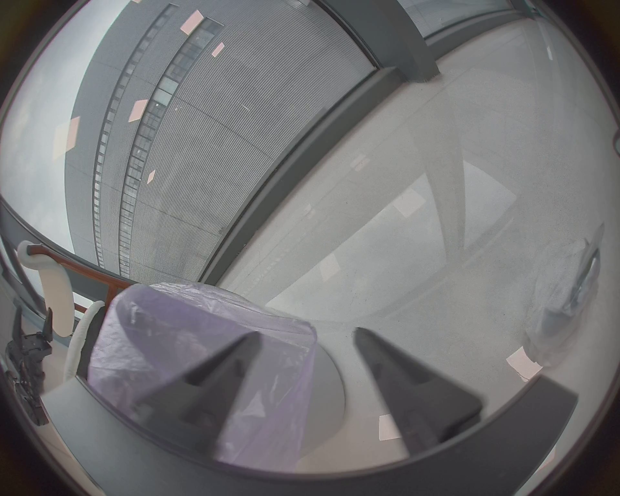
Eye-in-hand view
**Question:** Order the point at (434,244) and the point at (256,267) by distance to the camera: which is closest?
**Answer:** the point at (434,244)

**Question:** how far apart the point at (435,306) and the point at (353,358)
Use mm.
**Answer:** 117 mm

**Question:** Would you say the point at (435,306) lies more than 300 mm from where the camera is? (Y/N)
**Answer:** N

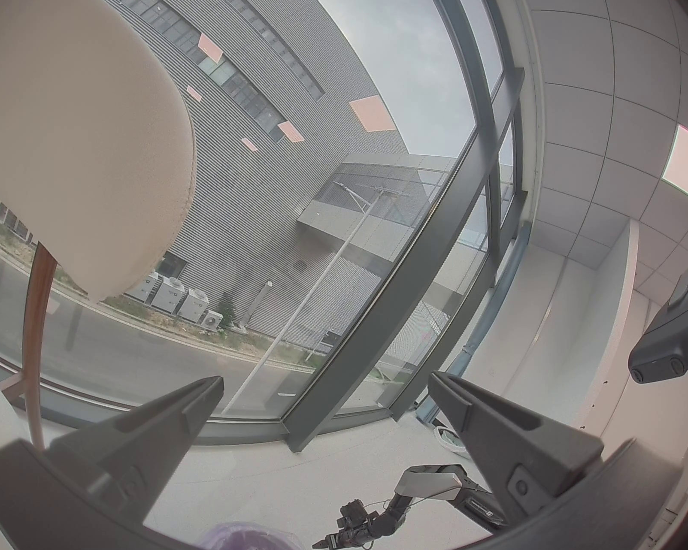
**Question:** Order the point at (398,214) and the point at (216,179) by distance to the camera: which is closest?
**Answer:** the point at (216,179)

**Question:** how far apart the point at (394,182) and the point at (450,312)
Use mm.
**Answer:** 1552 mm

**Question:** Would you say the point at (339,96) lies more than 200 mm from where the camera is? (Y/N)
**Answer:** Y

